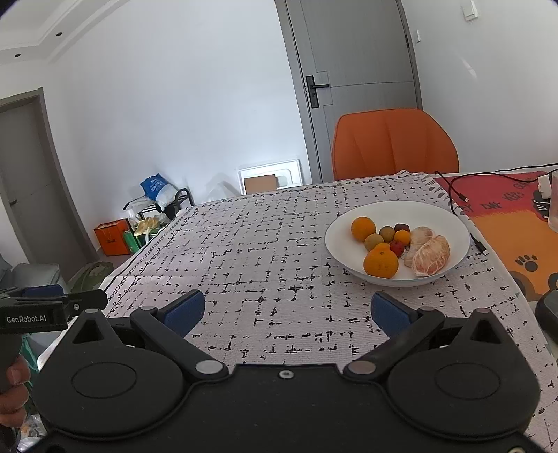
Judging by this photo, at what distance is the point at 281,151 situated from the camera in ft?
5.985

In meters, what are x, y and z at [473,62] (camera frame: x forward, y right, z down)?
(0.748, 0.833, -0.750)

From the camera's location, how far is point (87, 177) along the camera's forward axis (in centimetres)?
207.9

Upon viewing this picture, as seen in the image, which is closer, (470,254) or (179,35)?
(470,254)

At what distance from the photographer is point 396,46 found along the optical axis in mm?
1349

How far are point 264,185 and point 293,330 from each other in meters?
1.696

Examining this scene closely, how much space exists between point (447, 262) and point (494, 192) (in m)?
0.349

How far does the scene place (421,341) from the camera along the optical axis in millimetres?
66

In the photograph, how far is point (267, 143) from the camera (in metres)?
1.808

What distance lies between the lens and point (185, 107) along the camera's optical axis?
172.7 centimetres

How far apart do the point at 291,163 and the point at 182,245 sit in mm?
1441

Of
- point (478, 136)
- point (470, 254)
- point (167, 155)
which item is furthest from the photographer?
point (167, 155)

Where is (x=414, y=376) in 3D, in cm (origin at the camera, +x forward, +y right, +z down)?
(4.9, 3.0, 3.4)

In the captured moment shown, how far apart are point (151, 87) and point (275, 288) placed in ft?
6.853

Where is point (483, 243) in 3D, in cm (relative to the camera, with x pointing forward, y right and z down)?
(30.2, 29.0, 2.0)

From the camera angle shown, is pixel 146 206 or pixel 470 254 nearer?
pixel 470 254

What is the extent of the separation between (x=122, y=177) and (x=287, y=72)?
173.0 cm

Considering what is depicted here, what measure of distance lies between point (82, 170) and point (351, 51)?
270.5 centimetres

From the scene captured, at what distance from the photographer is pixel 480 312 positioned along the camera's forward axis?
71mm

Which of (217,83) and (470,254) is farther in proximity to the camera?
(217,83)

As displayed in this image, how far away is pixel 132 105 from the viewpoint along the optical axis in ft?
5.682

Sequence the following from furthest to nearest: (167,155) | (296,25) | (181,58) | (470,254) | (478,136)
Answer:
1. (167,155)
2. (181,58)
3. (296,25)
4. (478,136)
5. (470,254)

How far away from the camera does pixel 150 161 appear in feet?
6.448
